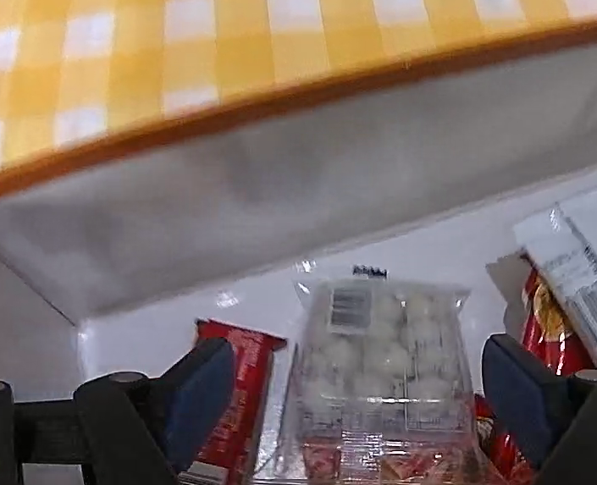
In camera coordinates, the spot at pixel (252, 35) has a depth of 0.310 m.
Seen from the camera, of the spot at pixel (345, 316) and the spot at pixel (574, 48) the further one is the spot at pixel (345, 316).
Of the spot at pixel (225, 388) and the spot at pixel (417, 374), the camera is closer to the spot at pixel (225, 388).
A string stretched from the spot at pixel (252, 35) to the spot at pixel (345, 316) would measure 0.164 m.
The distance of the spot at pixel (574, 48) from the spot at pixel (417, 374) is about 0.119 m.
